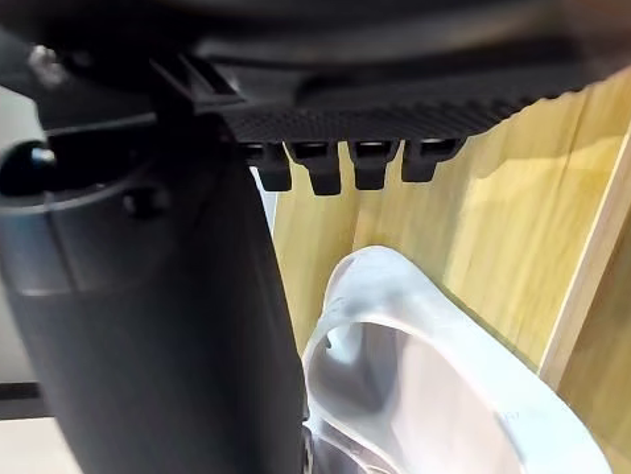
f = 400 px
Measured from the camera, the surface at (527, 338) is 12.7 cm away.
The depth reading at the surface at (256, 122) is 6.7 cm.
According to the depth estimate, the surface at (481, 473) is 12.4 cm from the camera.
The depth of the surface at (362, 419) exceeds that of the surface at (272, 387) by 9.4 cm.
